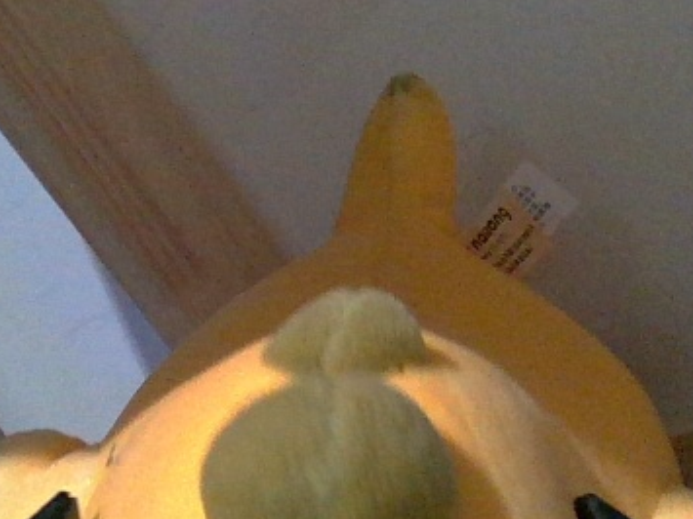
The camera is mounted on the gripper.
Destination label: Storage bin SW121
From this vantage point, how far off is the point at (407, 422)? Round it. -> 8 cm.
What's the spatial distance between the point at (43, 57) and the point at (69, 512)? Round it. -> 23 cm.
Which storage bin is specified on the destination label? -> Storage bin SW121
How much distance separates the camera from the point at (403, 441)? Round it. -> 7 cm.
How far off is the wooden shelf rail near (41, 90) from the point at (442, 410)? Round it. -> 24 cm.
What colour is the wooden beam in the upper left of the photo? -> The wooden beam is brown.
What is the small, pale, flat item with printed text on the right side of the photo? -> It is a tag attached to the yellow-orange object.
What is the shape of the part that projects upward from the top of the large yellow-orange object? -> Tapered with a rounded tip
